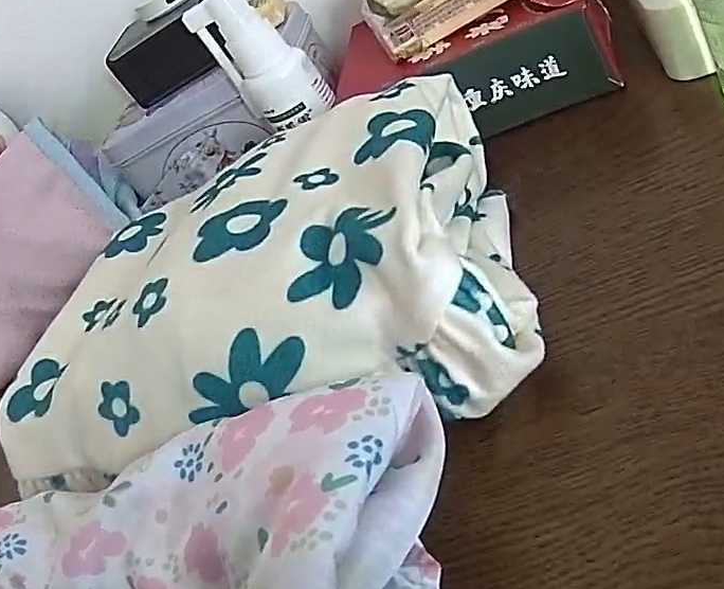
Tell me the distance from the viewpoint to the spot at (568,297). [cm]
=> Somewhere near 21.7 cm.
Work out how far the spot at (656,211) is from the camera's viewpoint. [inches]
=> Its depth is about 8.8 in.
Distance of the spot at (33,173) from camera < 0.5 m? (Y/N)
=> Y
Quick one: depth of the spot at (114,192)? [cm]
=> Estimated at 36.9 cm.
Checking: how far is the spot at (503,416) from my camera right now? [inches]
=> 7.7 in.
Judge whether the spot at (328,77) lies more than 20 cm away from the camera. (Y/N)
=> Y
